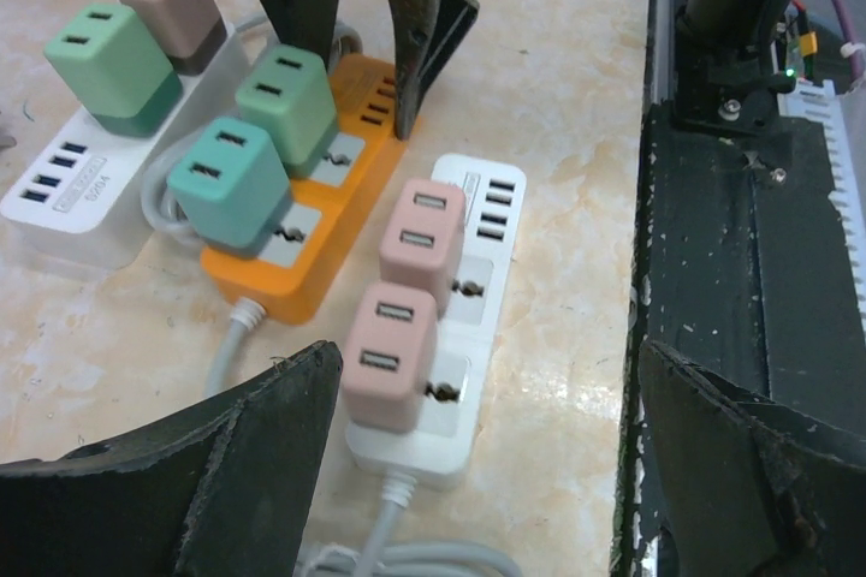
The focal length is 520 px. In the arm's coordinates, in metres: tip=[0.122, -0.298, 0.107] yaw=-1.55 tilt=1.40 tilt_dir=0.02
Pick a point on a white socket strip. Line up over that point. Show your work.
White socket strip: at (427, 453)
Going straight down, the gripper lands at: (483, 440)
Gap right in the picture: about -0.022 m
Gap up in the picture: about -0.014 m
Picture right, in the arm's axes = (cos(yaw), sin(yaw)) = (cos(-1.55), sin(-1.55)) = (0.021, -1.000)
Picture up, in the arm's axes = (-sin(yaw), cos(yaw)) = (1.000, 0.021)
Move = gap right * picture right + gap up * picture up = -0.022 * (0.021, -1.000) + (-0.014) * (1.000, 0.021) = (-0.014, 0.022) m
Goal = tip + move = (0.122, -0.298) + (-0.014, 0.022) = (0.108, -0.276) m
Length of the move = sqrt((-0.014)^2 + 0.022^2) = 0.026 m
Lined up before moving (within 0.02 m)? 0.026 >= 0.02, so no
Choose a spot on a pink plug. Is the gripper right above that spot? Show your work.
Pink plug: at (391, 337)
Going straight down, the gripper lands at: (483, 440)
Gap right in the picture: about -0.034 m
Gap up in the picture: about 0.019 m
Picture right, in the arm's axes = (cos(yaw), sin(yaw)) = (cos(-1.55), sin(-1.55)) = (0.021, -1.000)
Picture up, in the arm's axes = (-sin(yaw), cos(yaw)) = (1.000, 0.021)
Move = gap right * picture right + gap up * picture up = -0.034 * (0.021, -1.000) + 0.019 * (1.000, 0.021) = (0.018, 0.034) m
Goal = tip + move = (0.122, -0.298) + (0.018, 0.034) = (0.140, -0.264) m
Length of the move = sqrt(0.018^2 + 0.034^2) = 0.038 m
Lined up (within 0.02 m)? 0.038 >= 0.02, so no
